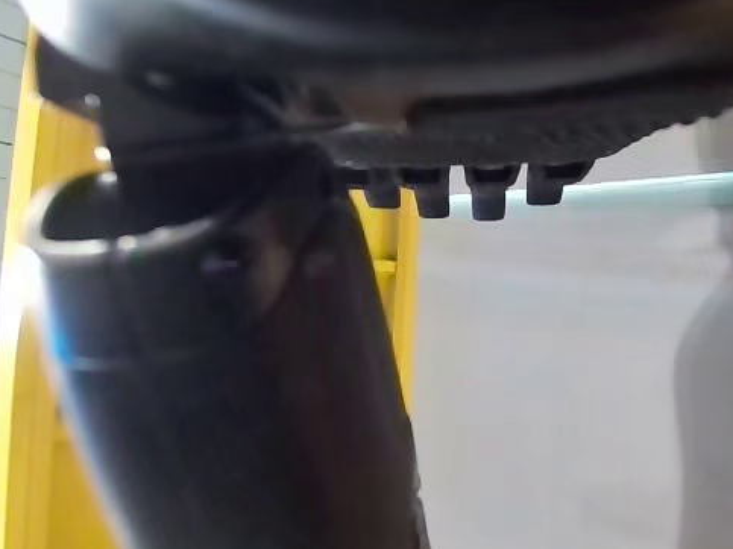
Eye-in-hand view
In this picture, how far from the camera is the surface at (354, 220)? Approx. 6.1 cm
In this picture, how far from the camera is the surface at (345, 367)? Approx. 5.8 cm
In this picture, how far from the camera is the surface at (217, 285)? Approx. 4.9 cm
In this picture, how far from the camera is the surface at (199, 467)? Approx. 5.4 cm
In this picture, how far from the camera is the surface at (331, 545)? Approx. 6.3 cm
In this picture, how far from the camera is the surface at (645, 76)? Approx. 4.9 cm
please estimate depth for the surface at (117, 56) Approx. 5.1 cm
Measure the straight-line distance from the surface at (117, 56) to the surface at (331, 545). Approx. 6.4 cm
